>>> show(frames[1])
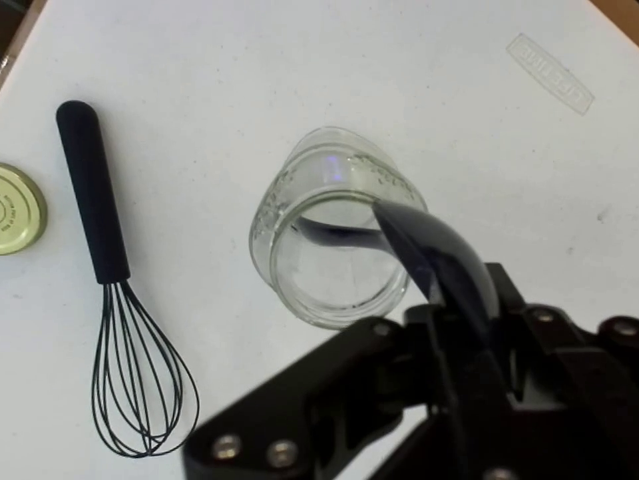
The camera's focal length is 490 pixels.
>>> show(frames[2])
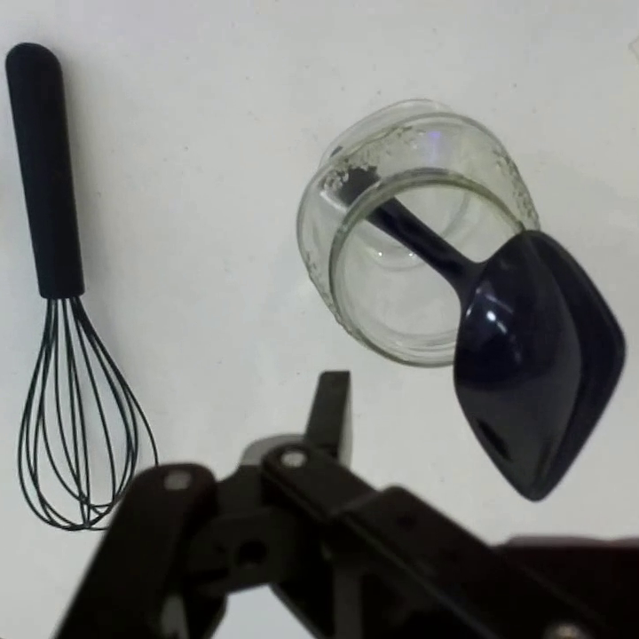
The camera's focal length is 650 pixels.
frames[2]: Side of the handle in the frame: left.
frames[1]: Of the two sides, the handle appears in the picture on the left.
